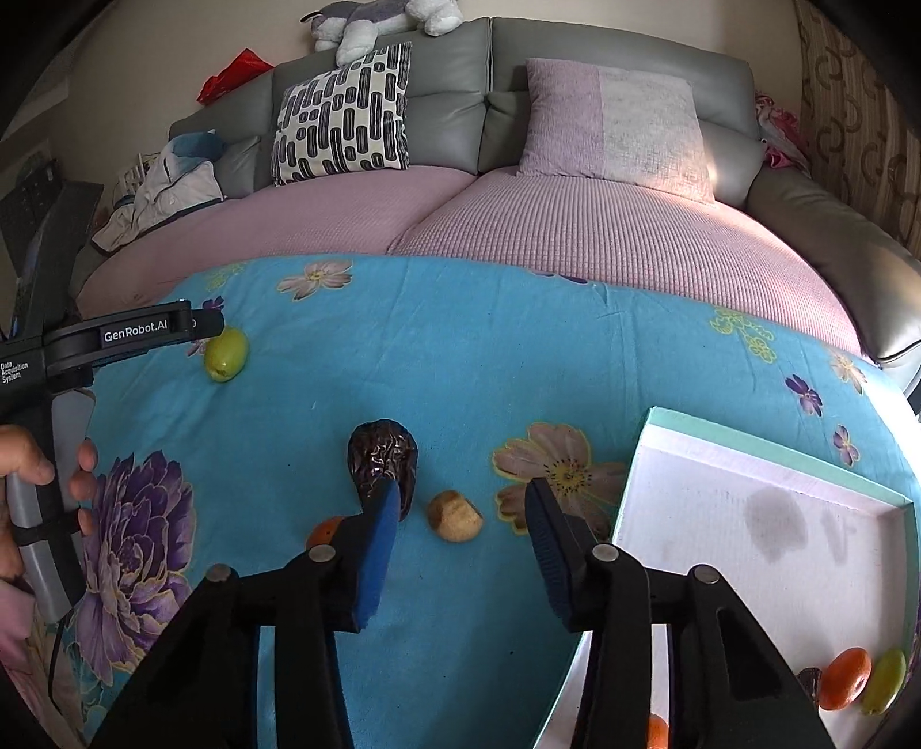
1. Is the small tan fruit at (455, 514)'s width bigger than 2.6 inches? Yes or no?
No.
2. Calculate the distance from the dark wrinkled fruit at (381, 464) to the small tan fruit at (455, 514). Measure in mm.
About 45 millimetres.
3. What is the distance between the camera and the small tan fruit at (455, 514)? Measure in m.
About 0.155 metres.
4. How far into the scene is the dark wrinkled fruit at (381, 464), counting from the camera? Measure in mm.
About 170 millimetres.
